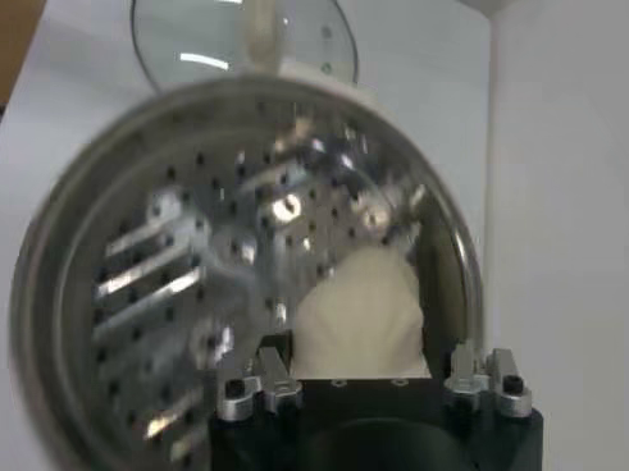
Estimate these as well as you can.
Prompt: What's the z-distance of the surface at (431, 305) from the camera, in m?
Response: Approximately 0.336 m

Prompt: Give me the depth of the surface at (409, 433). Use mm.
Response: Approximately 130 mm

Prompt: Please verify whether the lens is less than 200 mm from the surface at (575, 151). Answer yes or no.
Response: No

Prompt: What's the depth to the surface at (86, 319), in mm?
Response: Approximately 290 mm

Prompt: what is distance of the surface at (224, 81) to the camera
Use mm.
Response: Approximately 286 mm

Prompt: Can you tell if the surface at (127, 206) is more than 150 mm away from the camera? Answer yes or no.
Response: Yes

